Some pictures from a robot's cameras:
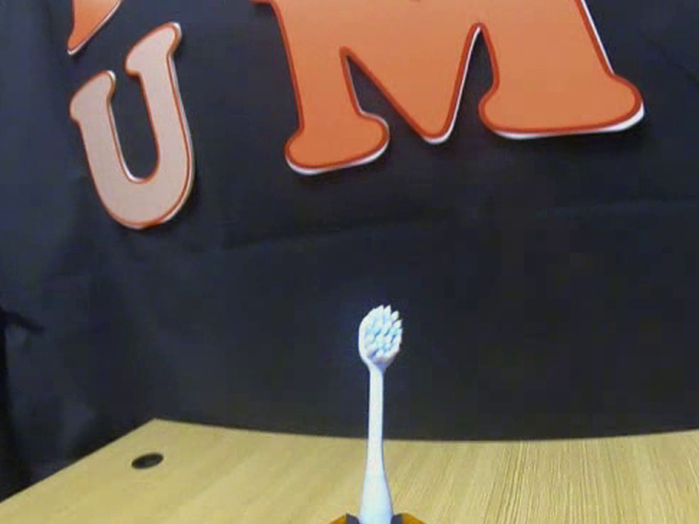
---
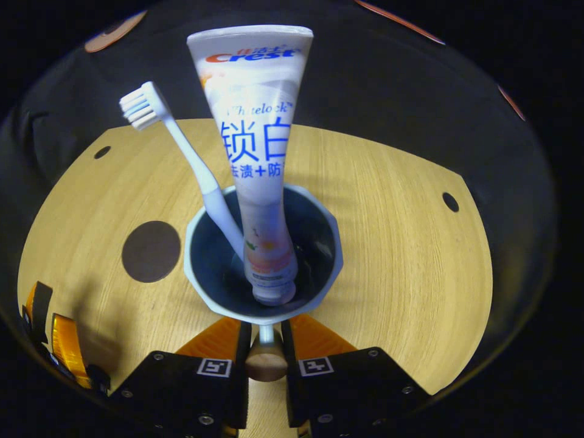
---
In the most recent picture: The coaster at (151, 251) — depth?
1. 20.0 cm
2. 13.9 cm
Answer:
1
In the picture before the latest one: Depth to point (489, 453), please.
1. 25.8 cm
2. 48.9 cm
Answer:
2
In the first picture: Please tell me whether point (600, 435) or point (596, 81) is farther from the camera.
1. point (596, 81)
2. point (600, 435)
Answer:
2
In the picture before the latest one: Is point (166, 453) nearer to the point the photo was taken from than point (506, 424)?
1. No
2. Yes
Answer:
1
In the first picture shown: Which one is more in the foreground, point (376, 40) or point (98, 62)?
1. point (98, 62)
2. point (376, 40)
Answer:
2
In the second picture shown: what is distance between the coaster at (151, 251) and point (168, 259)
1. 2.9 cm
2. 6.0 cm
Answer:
1
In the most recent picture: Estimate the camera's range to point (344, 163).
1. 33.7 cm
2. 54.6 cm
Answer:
1
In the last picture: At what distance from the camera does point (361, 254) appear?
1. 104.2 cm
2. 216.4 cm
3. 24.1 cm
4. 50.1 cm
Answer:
3
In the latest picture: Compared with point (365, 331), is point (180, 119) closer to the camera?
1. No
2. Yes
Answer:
1
